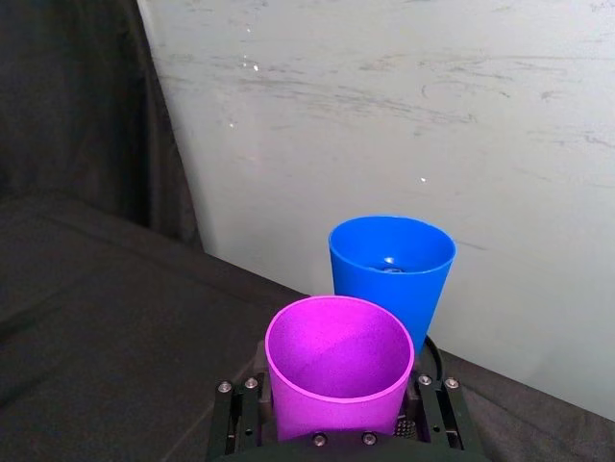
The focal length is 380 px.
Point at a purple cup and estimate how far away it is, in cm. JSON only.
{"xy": [340, 353], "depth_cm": 13.9}
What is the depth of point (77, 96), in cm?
68.6
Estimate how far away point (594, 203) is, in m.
0.46
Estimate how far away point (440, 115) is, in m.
0.52
